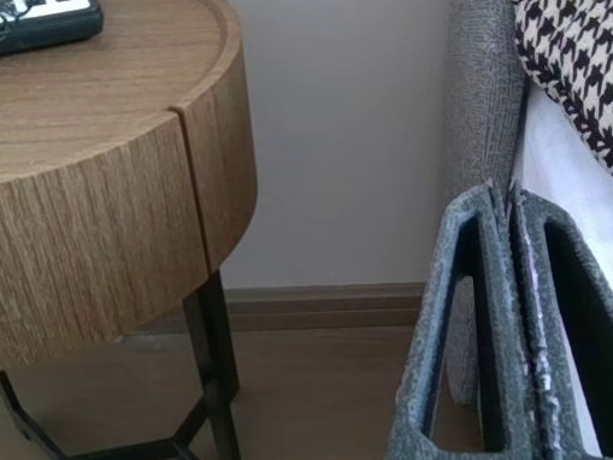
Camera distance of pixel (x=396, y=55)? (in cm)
91.0
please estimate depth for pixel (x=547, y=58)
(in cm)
51.6
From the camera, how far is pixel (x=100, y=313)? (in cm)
59.3
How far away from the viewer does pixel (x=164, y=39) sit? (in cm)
67.1
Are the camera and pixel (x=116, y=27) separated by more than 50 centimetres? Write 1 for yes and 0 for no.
1
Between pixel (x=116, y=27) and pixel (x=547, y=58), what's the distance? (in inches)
14.5
